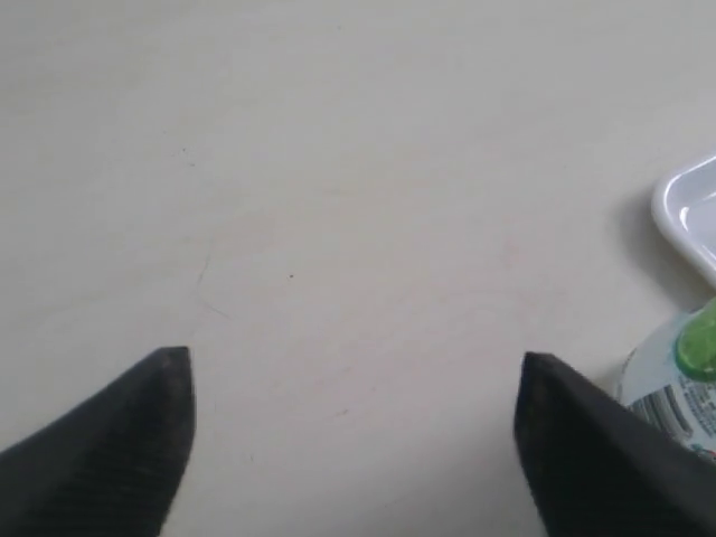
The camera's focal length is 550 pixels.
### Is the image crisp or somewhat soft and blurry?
Somewhat soft and blurry

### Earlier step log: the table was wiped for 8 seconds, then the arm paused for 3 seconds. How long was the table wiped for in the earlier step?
8 seconds

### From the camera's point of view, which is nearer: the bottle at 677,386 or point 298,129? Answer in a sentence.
Looking at the bottle at 677,386 and point 298,129, what sits nearer the lens is the bottle at 677,386.

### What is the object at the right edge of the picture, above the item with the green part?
A white tray or dish

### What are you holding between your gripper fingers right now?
You aren't holding anything between your gripper fingers.

